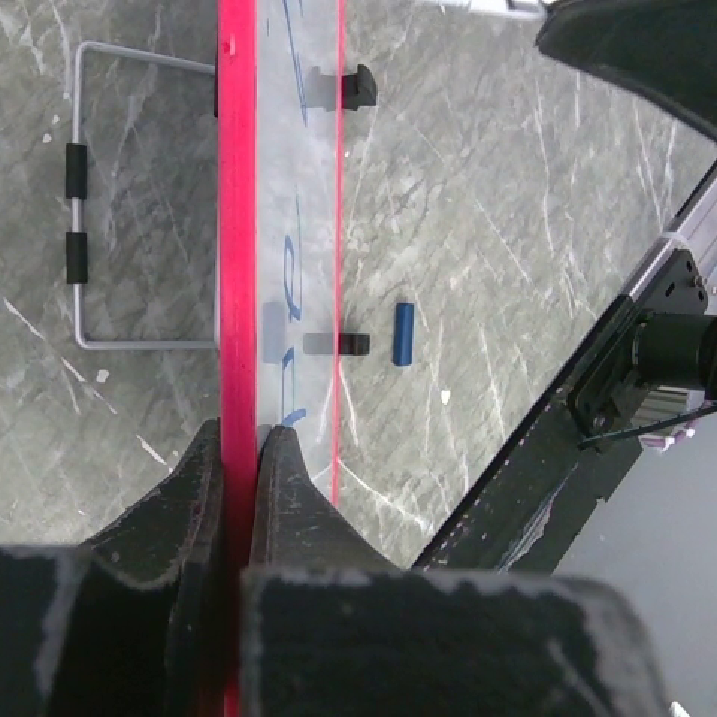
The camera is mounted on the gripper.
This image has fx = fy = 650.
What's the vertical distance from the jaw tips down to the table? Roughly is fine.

The drop is 21 cm.

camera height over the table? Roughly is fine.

It's 34 cm up.

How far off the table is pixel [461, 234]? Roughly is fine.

Its height is 0 cm.

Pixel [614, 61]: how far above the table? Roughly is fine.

Its height is 24 cm.

